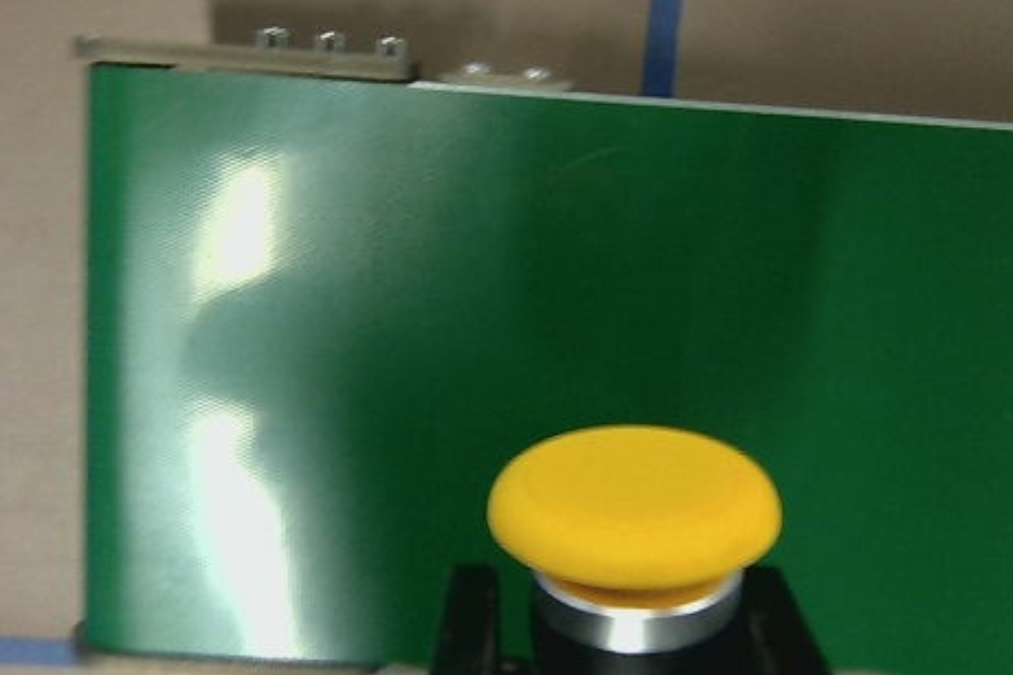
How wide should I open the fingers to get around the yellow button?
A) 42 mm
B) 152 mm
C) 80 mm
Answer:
A
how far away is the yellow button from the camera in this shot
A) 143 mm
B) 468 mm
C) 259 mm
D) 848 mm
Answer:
A
